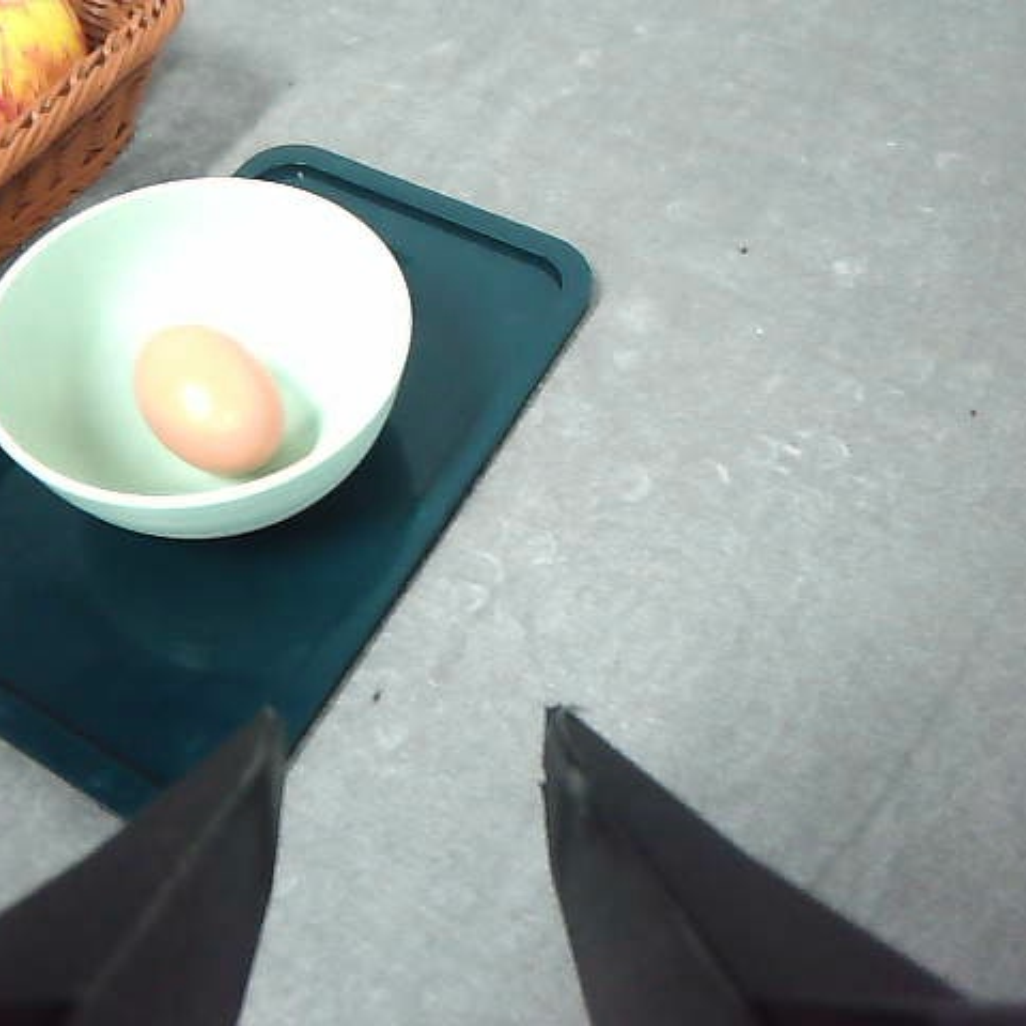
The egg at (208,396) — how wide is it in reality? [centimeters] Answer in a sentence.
The egg at (208,396) measures 5.7 cm across.
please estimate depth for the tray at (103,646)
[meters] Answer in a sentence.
Relative to the camera, the tray at (103,646) sits at a depth of 0.306 m.
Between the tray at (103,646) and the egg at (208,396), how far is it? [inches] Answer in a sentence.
The direct distance between the egg at (208,396) and the tray at (103,646) works out to 3.4 in.
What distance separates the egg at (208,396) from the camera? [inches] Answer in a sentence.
The range from the camera to the egg at (208,396) is 12.3 in.
